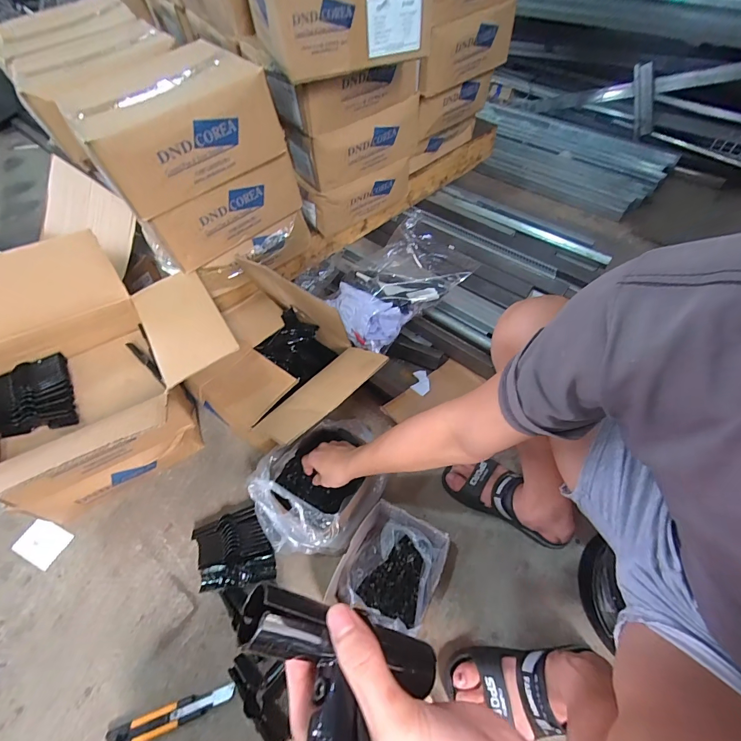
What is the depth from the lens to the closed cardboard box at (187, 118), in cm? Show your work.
Opposite edges: (94, 166), (266, 80)
True span across the line of sight: about 35.2 cm
Span in the image = sqrt((266 - 94)^2 + (166 - 80)^2) = 192 px
Focal length: about 370 px
Distance = focal length * true span / span in the image = 370 * 35.2 / 192 = 67.8 cm
